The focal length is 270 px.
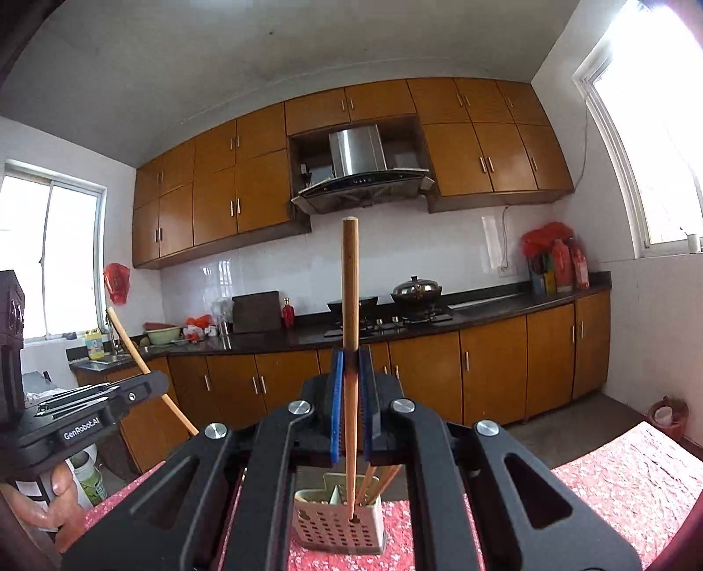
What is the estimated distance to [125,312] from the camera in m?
1.654

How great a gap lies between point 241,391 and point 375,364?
814 millimetres

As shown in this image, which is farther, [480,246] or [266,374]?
[480,246]

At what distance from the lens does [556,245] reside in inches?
54.31

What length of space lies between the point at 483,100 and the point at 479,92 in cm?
7.9

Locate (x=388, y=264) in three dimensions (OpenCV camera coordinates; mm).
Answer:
(259, -147, 1870)

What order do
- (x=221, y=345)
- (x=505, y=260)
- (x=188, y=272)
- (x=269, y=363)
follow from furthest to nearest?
(x=188, y=272), (x=505, y=260), (x=221, y=345), (x=269, y=363)

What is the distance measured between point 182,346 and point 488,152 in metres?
2.476

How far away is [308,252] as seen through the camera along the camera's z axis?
6.400ft

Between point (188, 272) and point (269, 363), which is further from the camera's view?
point (188, 272)

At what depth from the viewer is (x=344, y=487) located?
0.991 ft

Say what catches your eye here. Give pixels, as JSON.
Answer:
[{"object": "red floral tablecloth", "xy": [615, 475]}]

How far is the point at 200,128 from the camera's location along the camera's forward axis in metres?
1.741

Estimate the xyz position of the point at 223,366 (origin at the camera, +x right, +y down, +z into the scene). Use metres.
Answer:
(-0.757, 0.484, 1.444)

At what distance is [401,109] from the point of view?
1497mm

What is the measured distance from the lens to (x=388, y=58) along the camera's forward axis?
1539mm

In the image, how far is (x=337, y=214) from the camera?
6.321 feet

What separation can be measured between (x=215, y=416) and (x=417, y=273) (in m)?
1.689
